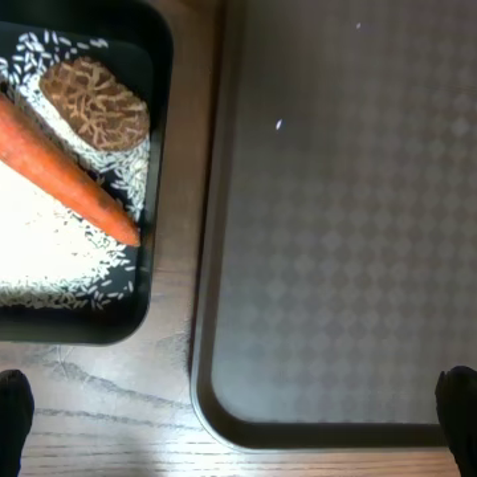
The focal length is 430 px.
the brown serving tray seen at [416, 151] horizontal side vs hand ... right
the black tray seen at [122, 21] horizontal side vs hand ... left
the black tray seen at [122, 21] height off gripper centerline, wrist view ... 76 mm up
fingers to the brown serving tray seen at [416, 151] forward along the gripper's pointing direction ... 227 mm
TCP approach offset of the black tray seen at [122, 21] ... 208 mm
